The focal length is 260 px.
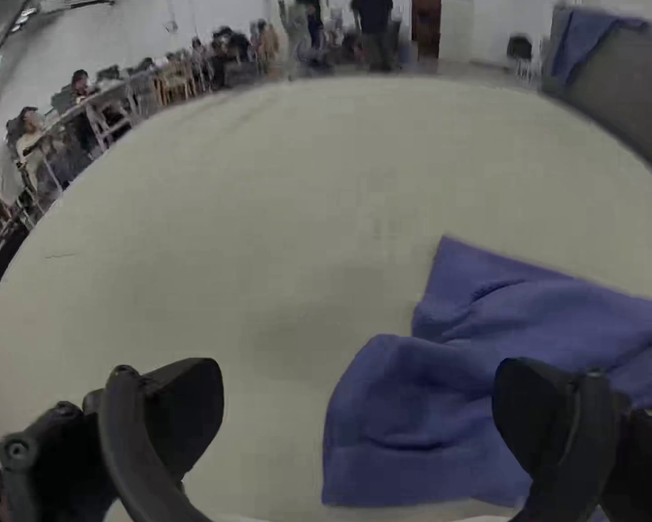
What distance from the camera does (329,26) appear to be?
283.1cm

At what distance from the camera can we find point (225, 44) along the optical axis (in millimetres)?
3140

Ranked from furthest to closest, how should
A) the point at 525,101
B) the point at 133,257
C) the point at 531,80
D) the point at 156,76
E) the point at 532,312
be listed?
the point at 531,80, the point at 156,76, the point at 525,101, the point at 133,257, the point at 532,312

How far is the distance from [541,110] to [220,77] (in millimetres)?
4798

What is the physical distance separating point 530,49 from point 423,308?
7.281 metres

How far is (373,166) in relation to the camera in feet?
1.218

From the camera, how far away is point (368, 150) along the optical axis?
407 millimetres

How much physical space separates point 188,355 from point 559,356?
11.12 inches

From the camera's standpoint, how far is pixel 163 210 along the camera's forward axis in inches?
14.45

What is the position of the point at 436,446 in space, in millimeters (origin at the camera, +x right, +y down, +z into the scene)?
(51, 95, 100)

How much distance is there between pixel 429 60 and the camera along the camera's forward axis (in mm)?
4625

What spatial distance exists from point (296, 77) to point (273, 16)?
10.873 feet

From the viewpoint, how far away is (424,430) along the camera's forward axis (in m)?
0.133

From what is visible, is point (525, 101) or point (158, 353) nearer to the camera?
point (158, 353)

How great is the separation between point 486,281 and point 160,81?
554.8cm

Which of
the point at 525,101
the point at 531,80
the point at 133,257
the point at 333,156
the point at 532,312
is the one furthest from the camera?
the point at 531,80

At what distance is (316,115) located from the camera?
0.564m

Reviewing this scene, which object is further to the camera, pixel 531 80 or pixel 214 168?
pixel 531 80

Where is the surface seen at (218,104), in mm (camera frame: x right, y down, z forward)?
(-427, -580, 811)

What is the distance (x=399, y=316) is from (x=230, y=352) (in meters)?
0.147

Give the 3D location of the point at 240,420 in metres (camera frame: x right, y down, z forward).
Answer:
(-0.067, 0.121, 0.167)

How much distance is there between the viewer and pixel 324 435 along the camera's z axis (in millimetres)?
152
